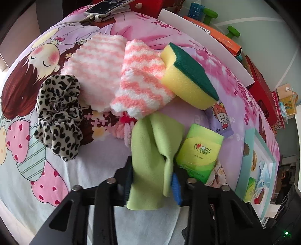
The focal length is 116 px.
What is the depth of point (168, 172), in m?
0.097
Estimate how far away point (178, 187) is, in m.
0.077
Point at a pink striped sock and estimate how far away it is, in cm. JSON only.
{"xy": [143, 85], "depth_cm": 9.8}
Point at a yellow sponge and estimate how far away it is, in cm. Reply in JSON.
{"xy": [190, 75], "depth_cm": 9.9}
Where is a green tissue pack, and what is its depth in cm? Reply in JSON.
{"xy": [199, 150], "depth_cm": 12.3}
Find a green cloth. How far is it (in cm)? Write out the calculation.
Pixel: (149, 150)
Opposite edges: (131, 157), (173, 167)
Apparent size = sqrt((173 - 131)^2 + (167 - 157)^2) = 43 px
True size: about 3.8 cm
Distance from the camera = focal length * true size / apparent size = 116 * 3.8 / 43 = 10.3 cm
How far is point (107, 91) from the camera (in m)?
0.124
